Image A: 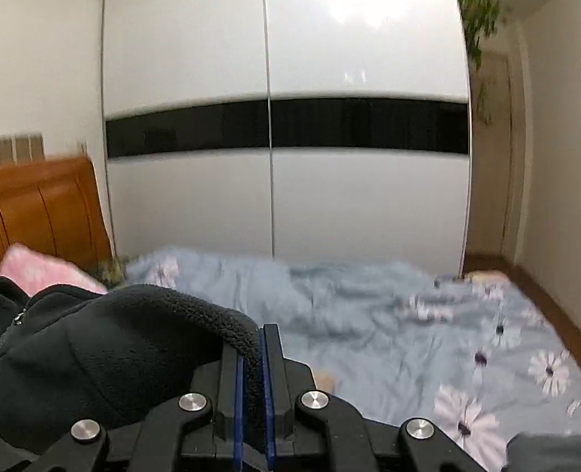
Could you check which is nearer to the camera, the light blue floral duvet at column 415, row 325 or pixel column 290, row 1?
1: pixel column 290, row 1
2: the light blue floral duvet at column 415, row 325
2
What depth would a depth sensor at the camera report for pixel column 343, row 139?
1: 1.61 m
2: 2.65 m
1
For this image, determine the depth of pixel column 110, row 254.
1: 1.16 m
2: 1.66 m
2
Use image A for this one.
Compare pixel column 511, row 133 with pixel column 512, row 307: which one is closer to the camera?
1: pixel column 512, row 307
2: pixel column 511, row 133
1
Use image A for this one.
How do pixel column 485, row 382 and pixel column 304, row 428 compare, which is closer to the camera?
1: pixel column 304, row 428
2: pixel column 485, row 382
1
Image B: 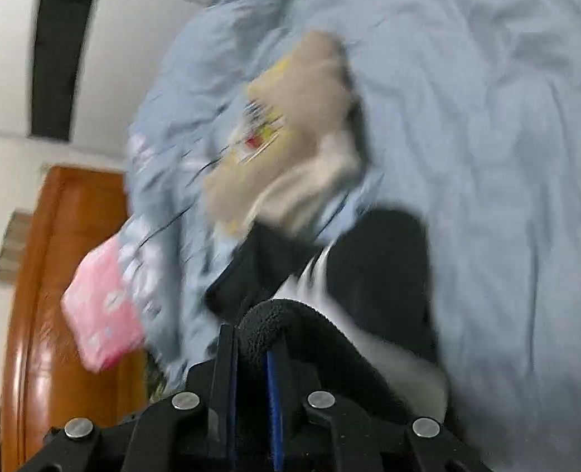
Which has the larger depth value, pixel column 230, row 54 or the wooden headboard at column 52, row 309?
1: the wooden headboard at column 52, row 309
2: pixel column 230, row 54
1
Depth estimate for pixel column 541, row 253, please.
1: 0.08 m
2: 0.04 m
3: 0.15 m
3
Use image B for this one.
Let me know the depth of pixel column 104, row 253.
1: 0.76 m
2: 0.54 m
1
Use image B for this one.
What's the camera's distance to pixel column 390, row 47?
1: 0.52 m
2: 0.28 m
2
